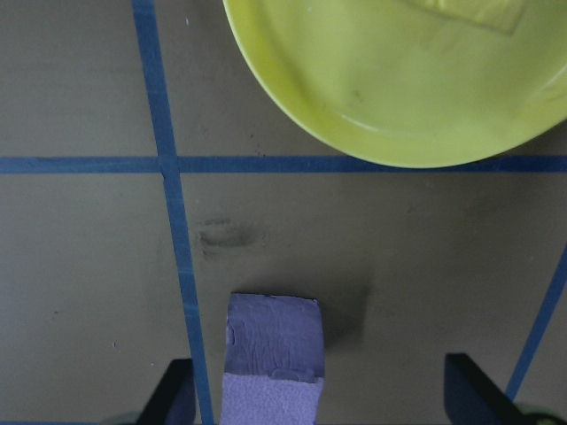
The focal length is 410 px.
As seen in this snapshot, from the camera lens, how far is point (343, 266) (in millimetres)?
254

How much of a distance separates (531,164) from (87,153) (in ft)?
0.78

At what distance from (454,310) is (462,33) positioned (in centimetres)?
17.3

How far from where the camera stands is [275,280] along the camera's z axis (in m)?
0.26

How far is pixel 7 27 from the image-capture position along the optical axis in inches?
7.41

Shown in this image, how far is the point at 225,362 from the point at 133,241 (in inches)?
3.58

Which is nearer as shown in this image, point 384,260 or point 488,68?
point 488,68

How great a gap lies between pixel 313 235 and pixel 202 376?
0.15 metres

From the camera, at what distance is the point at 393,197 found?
231 mm

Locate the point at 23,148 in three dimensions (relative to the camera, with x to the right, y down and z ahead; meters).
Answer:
(-0.140, -0.034, 0.217)

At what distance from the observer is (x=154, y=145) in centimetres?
21.6

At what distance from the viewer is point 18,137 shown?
0.703 ft

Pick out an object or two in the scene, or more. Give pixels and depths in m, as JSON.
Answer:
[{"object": "purple block", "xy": [273, 359], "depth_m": 0.223}]

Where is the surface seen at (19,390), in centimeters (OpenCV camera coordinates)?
(-20.9, 14.0, 31.8)

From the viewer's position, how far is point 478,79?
0.19 metres

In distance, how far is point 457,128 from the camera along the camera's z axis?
0.20m

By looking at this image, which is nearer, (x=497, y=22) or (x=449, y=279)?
(x=497, y=22)
